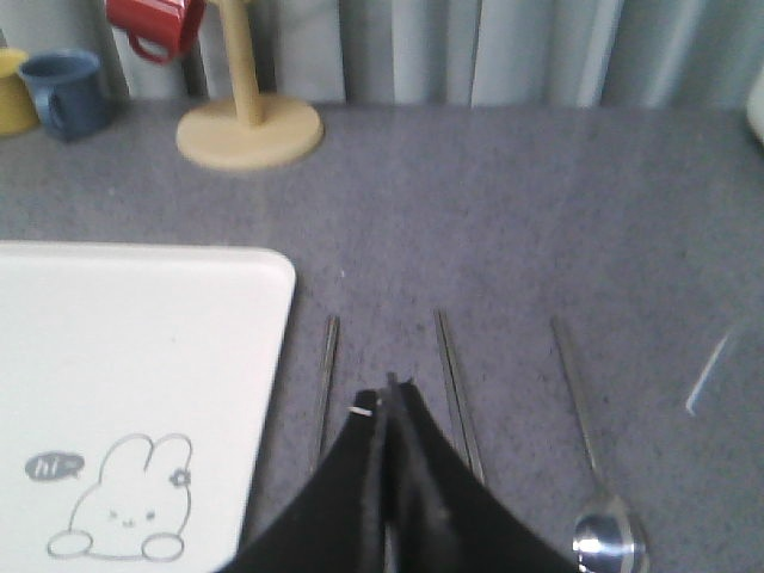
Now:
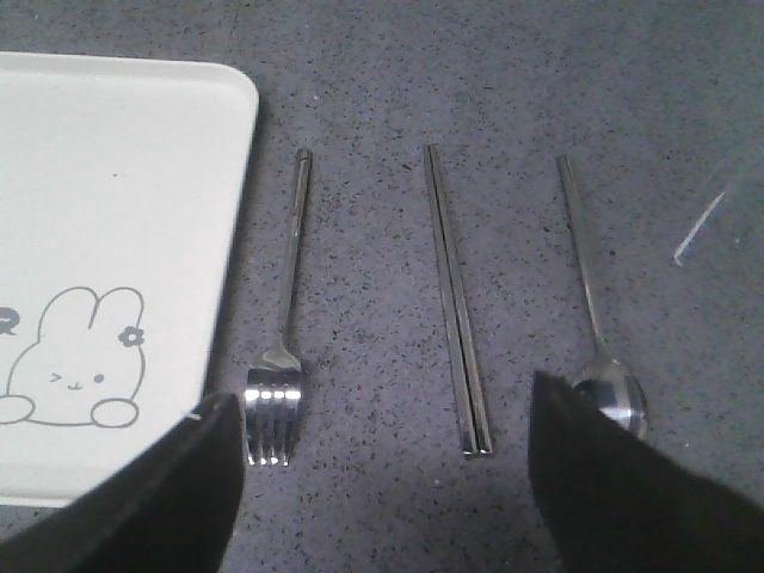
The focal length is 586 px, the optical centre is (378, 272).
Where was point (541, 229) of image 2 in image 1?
[540, 379]
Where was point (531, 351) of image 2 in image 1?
[539, 489]
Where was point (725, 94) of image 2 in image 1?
[693, 264]
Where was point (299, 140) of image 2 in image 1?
[328, 307]
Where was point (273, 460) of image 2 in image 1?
out of view
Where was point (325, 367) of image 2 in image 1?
hidden
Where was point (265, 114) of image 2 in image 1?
[300, 287]
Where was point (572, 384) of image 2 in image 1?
[575, 520]
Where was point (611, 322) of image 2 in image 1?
[610, 462]
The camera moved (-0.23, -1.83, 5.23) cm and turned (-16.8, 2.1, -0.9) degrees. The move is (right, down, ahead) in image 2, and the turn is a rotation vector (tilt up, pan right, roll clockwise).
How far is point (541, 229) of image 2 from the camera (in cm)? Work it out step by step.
Match in image 1: (540, 379)
Lens distortion: small
Without the rotation = (540, 379) rotated by (16.8, -2.1, 0.9) degrees = (515, 208)
Disparity in x = 515 − 541 = -26 px
Pixels from centre = 515 − 378 = 137 px
Depth = (focal length × move right − pixels from centre × move ahead) ÷ disparity = (586 × (-0.23) − 137 × 5.23) ÷ (-26) = (-134.78 − 716.51) ÷ (-26) = -851.29 ÷ (-26) = 32.7 cm
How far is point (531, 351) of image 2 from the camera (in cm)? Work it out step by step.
Match in image 1: (539, 489)
Lens distortion: small
Without the rotation = (539, 489) rotated by (16.8, -2.1, 0.9) degrees = (505, 309)
Disparity in y = 309 − 351 = -42 px
Pixels from centre = 309 − 272 = 37 px
Depth = (focal length × move down − pixels from centre × move ahead) ÷ disparity = (586 × (-1.83) − 37 × 5.23) ÷ (-42) = (-1072.38 − 193.51) ÷ (-42) = -1265.89 ÷ (-42) = 30.1 cm
